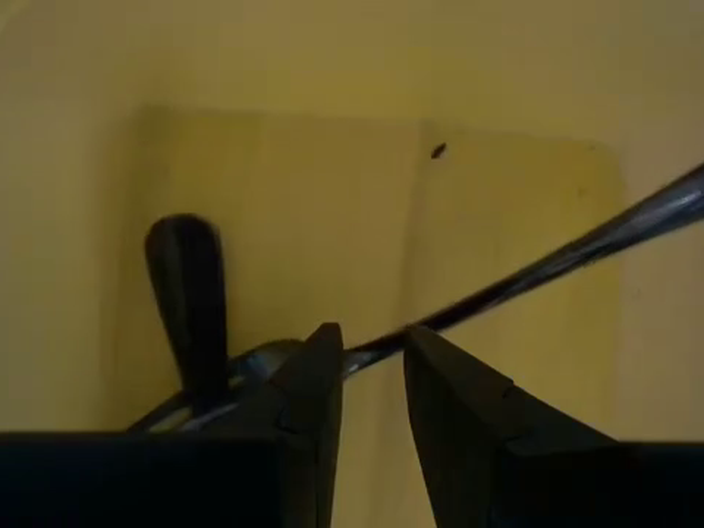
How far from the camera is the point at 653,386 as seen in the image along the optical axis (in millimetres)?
174

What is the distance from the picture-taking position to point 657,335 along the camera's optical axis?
0.570 feet

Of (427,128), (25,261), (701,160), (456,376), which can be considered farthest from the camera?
(701,160)

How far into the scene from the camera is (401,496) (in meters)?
0.151

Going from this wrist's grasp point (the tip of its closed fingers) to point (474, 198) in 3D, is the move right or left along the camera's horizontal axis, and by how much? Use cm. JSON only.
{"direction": "right", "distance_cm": 3.1}

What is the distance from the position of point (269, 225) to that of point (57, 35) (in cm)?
7.3

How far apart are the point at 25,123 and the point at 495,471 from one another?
13.5 cm

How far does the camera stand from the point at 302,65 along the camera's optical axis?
0.137 metres

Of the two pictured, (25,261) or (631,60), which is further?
(631,60)

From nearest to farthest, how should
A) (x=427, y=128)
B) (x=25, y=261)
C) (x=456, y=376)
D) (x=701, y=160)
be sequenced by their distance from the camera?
(x=456, y=376), (x=25, y=261), (x=427, y=128), (x=701, y=160)

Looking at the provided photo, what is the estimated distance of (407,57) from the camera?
145 millimetres

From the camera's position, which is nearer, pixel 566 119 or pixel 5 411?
pixel 5 411

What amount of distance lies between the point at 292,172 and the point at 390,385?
0.233 feet

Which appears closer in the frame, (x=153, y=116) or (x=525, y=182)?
(x=153, y=116)

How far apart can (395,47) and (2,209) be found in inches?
4.65

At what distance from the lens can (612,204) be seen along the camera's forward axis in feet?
0.545

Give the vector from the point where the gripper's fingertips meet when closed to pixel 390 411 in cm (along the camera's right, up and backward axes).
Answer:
(0.5, -2.6, -3.8)

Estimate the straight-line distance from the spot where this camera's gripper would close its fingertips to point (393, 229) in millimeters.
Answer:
48

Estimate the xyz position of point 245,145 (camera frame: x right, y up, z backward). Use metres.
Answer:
(-0.030, 0.033, -0.134)

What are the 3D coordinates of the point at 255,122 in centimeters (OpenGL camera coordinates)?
(-2.7, 4.0, -13.5)

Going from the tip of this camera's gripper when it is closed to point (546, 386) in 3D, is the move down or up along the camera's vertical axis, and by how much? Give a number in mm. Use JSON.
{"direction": "down", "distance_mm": 22}

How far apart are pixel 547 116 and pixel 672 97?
0.171 ft

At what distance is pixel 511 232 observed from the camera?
156 millimetres

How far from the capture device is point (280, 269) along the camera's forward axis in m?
0.138

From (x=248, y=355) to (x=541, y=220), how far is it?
0.341ft

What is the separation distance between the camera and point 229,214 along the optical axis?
13.3 cm

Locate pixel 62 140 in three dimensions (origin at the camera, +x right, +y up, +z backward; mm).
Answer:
(-76, 33, -123)
